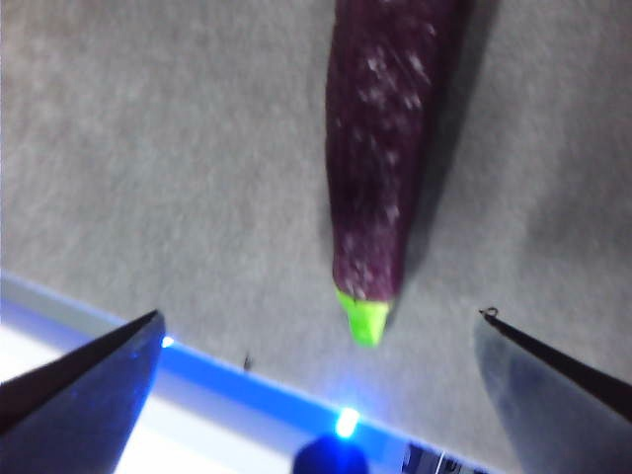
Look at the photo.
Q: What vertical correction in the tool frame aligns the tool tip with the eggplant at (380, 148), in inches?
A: Shift 1.8 in up.
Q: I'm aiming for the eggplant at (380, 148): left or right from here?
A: Should be right.
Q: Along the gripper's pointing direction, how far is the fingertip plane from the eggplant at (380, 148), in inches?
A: 1.2 in in the pointing direction.
